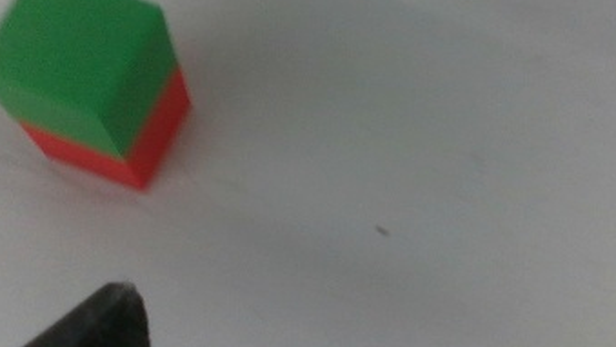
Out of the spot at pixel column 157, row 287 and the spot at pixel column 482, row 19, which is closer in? spot at pixel column 157, row 287
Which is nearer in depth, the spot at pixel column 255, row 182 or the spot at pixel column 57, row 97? spot at pixel column 57, row 97
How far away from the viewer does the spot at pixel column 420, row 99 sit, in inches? 16.5
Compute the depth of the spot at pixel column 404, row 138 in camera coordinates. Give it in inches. 16.1
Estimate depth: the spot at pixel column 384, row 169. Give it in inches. 15.9
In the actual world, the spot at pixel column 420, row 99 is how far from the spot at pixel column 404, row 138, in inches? 1.0
